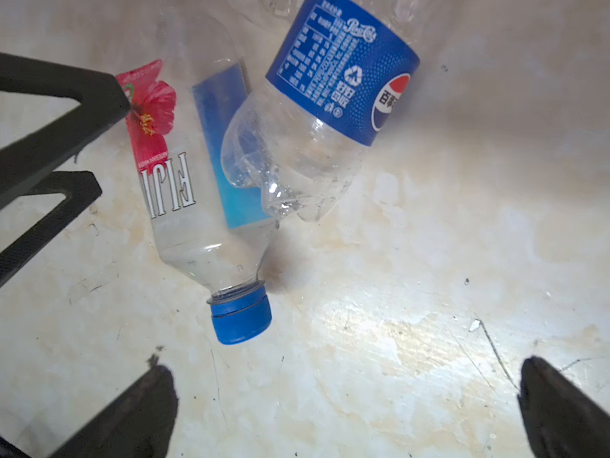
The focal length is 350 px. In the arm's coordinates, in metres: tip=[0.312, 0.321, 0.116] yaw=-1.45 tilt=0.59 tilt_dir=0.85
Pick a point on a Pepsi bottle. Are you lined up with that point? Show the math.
Pepsi bottle: at (336, 78)
Going straight down, the gripper lands at: (419, 272)
Gap right in the image ≈ -0.020 m
Gap up in the image ≈ 0.084 m
Image right, in the arm's axes = (cos(yaw), sin(yaw)) = (cos(-1.45), sin(-1.45)) = (0.121, -0.993)
Image up, in the arm's axes = (-sin(yaw), cos(yaw)) = (0.993, 0.121)
Move = gap right × image right + gap up × image up = -0.020 × (0.121, -0.993) + 0.084 × (0.993, 0.121) = (0.081, 0.030) m
Target = tip + move = (0.312, 0.321) + (0.081, 0.030) = (0.393, 0.351) m
Distance to move = √(0.081² + 0.030²) = 0.086 m
Lined up (within 0.02 m)? 0.086 ≥ 0.02, so no
